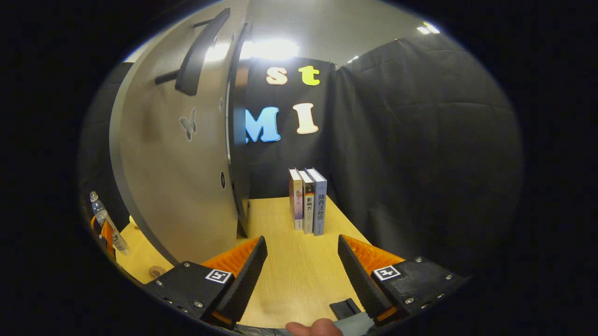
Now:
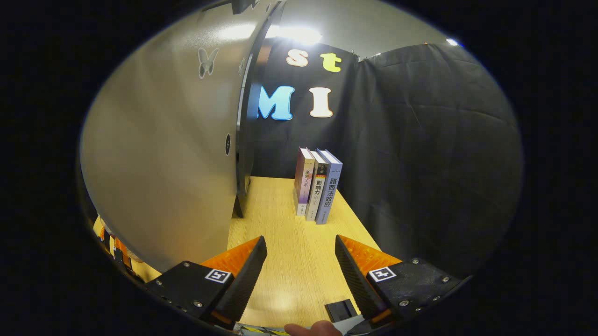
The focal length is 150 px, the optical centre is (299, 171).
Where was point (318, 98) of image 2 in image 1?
[302, 114]
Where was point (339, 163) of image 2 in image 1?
[324, 180]
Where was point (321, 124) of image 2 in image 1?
[309, 140]
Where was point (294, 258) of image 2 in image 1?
[296, 267]
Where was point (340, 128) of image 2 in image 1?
[327, 141]
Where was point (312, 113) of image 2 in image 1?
[298, 130]
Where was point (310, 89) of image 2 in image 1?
[293, 107]
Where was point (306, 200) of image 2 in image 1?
[301, 216]
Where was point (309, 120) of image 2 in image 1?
[296, 138]
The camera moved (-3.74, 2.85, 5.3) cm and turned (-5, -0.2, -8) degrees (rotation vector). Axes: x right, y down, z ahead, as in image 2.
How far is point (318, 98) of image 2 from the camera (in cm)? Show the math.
Match in image 1: (302, 114)
Lens distortion: too large to triangulate
Estimated depth ≈ 90.9 cm
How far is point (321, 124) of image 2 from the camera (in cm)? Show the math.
Match in image 1: (309, 140)
Lens distortion: too large to triangulate
Estimated depth ≈ 93.2 cm
